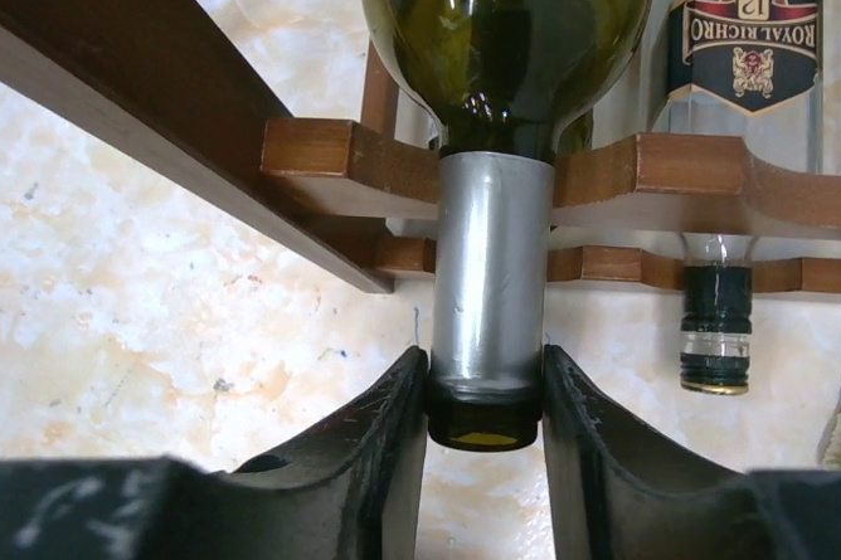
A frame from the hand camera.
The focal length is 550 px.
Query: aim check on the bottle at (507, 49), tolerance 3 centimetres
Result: No
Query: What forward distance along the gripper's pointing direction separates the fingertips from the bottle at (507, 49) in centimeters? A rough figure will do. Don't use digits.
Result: Four centimetres
